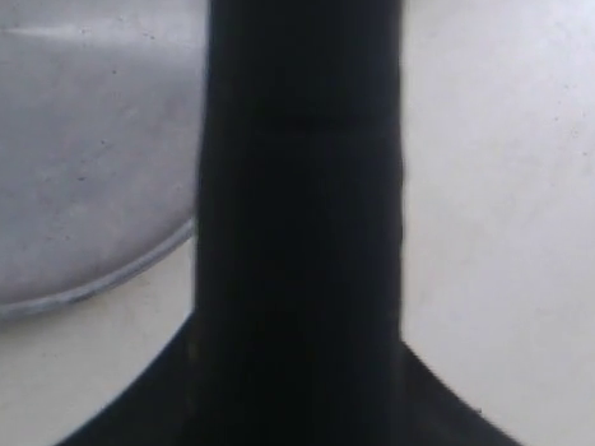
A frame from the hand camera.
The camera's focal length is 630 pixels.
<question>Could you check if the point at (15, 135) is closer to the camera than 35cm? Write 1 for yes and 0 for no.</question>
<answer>1</answer>
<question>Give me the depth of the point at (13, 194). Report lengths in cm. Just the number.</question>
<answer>21.4</answer>
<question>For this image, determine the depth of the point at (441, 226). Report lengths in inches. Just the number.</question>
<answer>9.6</answer>
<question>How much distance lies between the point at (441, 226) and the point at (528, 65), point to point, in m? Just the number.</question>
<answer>0.079</answer>
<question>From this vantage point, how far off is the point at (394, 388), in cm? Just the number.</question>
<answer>8.1</answer>
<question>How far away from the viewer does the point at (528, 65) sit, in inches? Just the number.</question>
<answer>10.2</answer>
